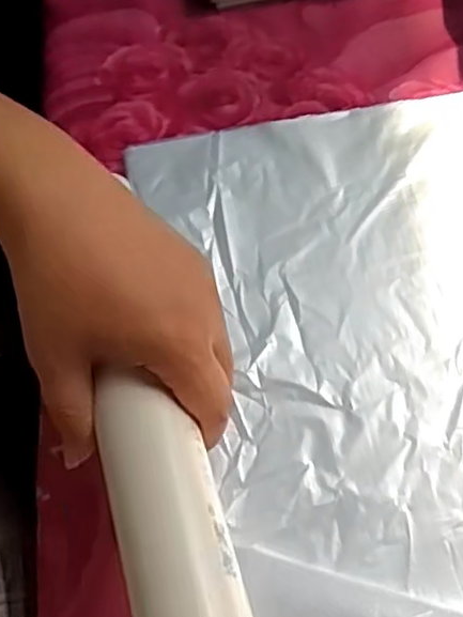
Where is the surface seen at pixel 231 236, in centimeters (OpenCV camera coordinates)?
(0.2, -4.0, 37.6)

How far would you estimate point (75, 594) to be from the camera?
0.32m

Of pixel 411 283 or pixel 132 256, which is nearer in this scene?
pixel 132 256

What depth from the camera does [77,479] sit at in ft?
1.11

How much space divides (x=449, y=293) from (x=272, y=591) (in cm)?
16.9

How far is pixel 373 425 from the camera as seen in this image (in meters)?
0.33

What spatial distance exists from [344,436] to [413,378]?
0.150ft

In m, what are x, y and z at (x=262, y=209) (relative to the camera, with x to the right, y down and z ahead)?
(0.019, -0.057, 0.383)

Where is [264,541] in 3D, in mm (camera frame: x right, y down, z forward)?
(17, 104, 314)

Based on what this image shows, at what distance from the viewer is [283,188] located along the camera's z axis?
384 mm

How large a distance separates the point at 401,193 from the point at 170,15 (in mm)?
195

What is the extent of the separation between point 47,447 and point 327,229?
180 millimetres

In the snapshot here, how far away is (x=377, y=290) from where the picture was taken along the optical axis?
13.95 inches

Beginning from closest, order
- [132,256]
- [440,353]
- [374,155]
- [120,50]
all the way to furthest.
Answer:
[132,256]
[440,353]
[374,155]
[120,50]

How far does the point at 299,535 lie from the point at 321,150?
21.0 centimetres

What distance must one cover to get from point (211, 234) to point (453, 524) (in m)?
0.19

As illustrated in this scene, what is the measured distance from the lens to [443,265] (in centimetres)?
35.3

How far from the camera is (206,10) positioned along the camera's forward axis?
436 millimetres

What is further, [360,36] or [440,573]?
[360,36]

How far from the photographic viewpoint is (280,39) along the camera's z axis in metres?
0.43

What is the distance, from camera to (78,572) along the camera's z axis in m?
0.32

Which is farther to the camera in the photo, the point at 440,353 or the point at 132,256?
the point at 440,353

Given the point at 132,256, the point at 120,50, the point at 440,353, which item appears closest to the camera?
the point at 132,256
